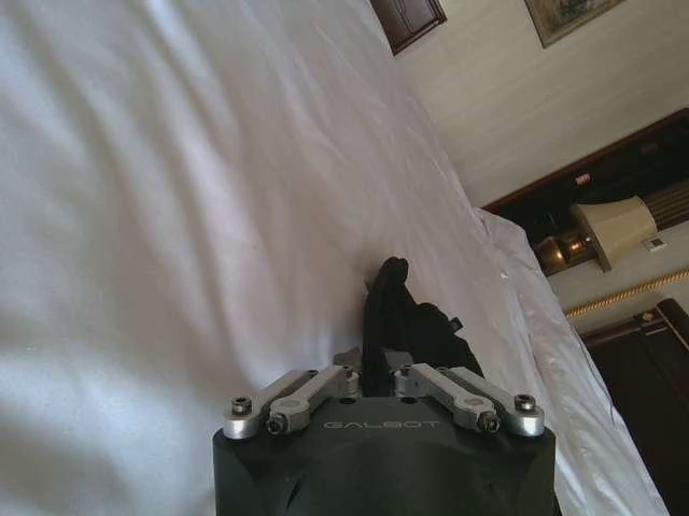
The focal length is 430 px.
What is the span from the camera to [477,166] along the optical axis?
350.4cm

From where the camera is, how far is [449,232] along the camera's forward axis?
2.496 feet

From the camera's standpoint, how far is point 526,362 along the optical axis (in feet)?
2.868

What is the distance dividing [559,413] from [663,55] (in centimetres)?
316.1

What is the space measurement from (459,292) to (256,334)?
18.95 inches

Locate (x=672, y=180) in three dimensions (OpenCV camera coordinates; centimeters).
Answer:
(236.5, -61.5, 306.1)

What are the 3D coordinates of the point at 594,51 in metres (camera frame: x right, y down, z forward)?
(1.740, -1.498, 2.953)

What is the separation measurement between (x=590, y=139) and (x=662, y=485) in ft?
8.519

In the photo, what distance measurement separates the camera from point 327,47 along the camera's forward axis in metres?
0.574

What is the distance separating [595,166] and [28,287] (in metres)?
3.828

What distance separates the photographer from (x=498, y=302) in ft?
2.858

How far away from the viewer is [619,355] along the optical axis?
2017 millimetres

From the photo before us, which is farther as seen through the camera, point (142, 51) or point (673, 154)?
point (673, 154)

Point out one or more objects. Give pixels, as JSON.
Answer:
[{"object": "dark fabric", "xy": [436, 334]}]

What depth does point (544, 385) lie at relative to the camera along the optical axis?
3.441ft

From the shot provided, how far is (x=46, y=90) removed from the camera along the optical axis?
0.154 meters

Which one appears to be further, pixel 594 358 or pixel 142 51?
pixel 594 358

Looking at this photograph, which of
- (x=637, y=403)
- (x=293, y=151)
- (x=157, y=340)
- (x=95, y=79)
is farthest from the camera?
(x=637, y=403)
